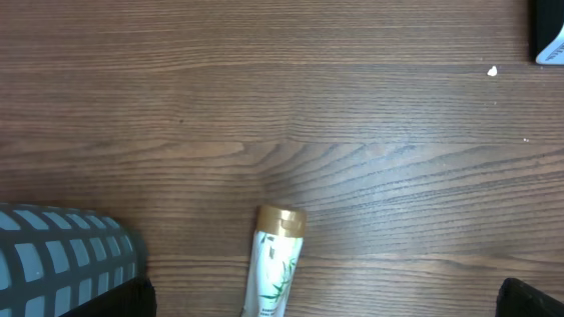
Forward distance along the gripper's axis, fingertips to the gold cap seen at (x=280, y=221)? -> 18.5 centimetres
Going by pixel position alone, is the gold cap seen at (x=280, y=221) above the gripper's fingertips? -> Yes
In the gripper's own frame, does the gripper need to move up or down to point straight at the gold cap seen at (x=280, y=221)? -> Down
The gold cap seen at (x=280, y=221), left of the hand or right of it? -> Left
